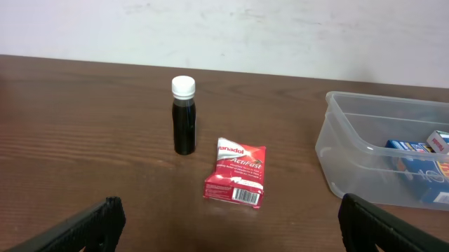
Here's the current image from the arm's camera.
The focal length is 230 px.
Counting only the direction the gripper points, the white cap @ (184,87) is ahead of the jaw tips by 0.208 m.
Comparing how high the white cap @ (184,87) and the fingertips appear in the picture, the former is higher.
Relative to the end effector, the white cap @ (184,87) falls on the left.
